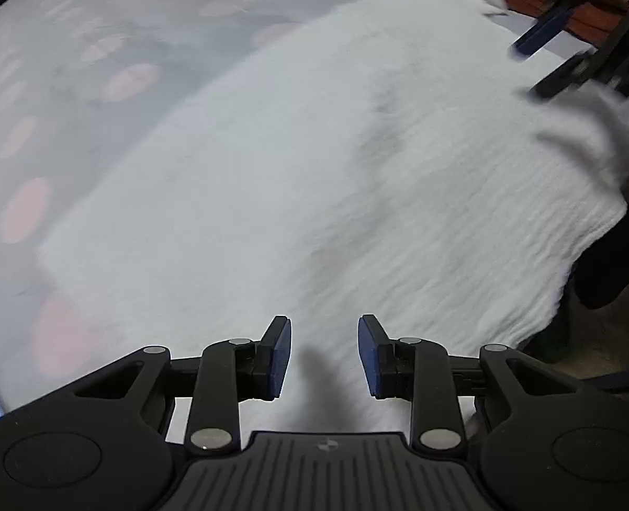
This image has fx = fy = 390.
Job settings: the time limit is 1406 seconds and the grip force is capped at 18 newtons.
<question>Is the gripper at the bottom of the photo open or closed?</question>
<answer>The gripper is open, with a clear gap between its two fingers.</answer>
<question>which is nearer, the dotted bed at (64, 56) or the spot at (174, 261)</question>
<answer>The spot at (174, 261).</answer>
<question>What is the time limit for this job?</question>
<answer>1406 seconds</answer>
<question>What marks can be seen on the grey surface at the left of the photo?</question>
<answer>It has pale pink round spots on it.</answer>
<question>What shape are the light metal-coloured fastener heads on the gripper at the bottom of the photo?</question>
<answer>They are round, though they look oval from this angle.</answer>
